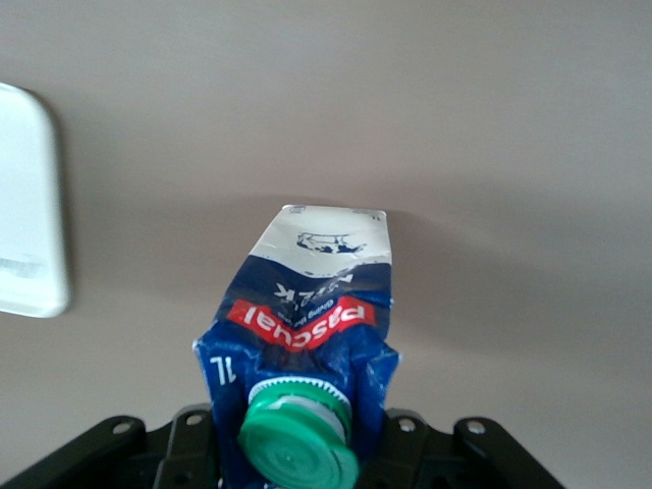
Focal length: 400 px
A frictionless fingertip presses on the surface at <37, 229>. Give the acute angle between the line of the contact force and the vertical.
about 1°
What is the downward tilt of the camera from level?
about 70°
